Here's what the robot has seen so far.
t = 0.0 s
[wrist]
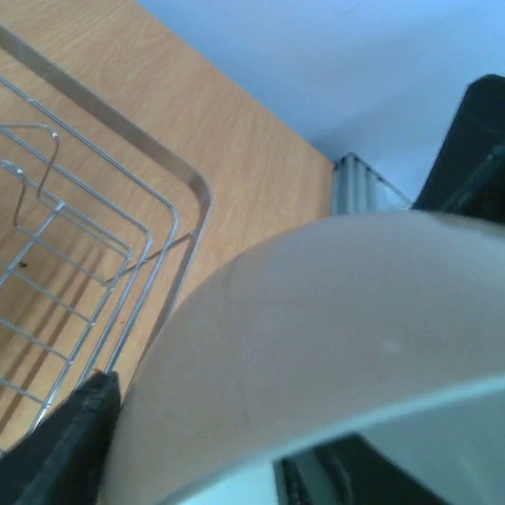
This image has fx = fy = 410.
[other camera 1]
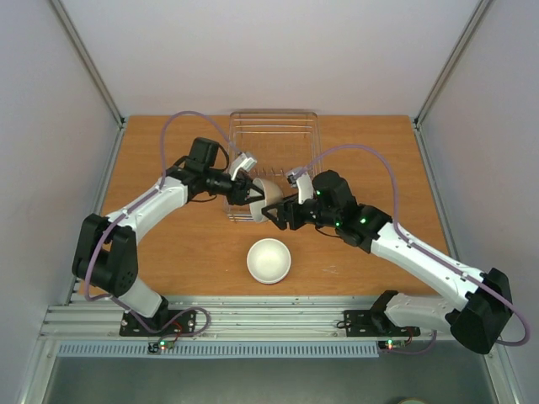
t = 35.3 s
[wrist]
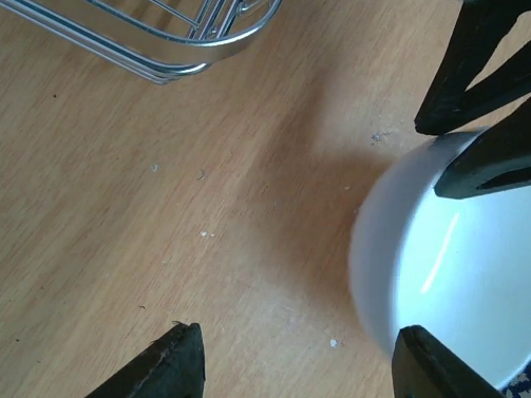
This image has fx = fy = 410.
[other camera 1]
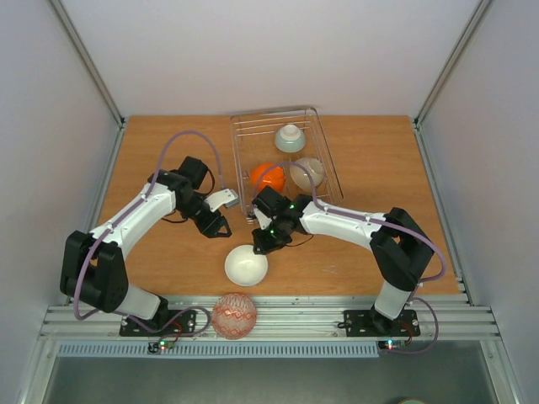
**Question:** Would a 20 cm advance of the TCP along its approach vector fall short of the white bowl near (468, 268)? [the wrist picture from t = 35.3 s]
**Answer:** no

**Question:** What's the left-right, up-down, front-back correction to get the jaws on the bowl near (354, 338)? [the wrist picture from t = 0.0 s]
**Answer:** right: 2.3 cm, up: 3.5 cm, back: 2.4 cm

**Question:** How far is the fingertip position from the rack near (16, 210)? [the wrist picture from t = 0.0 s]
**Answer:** roughly 25.8 cm

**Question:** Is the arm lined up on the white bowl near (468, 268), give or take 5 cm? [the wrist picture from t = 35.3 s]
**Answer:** no

